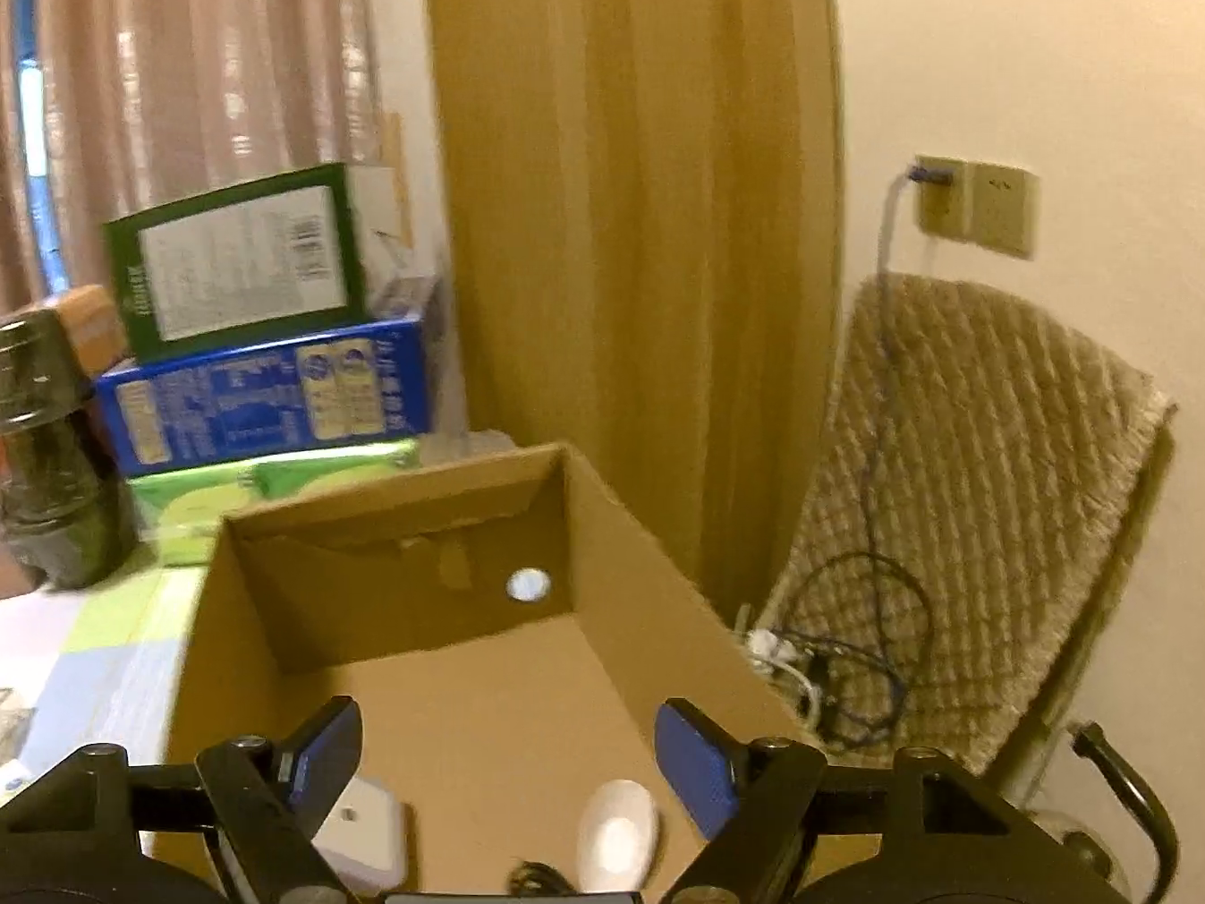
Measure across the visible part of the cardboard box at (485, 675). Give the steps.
Actual size ≈ 21.2 cm
Edge pixels: (409, 820), (593, 472)
Size in pixels = √((593 - 409)² + (820 - 472)²) = 394 px
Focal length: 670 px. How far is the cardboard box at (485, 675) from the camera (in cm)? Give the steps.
Distance = focal length · actual size / size in pixels = 670 · 21.2 / 394 = 36.1 cm
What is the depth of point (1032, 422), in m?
0.446
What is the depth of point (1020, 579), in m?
0.472
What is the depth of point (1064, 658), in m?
0.470
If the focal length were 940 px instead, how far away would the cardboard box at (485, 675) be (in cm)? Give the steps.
Distance = focal length · actual size / size in pixels = 940 · 21.2 / 394 = 50.6 cm
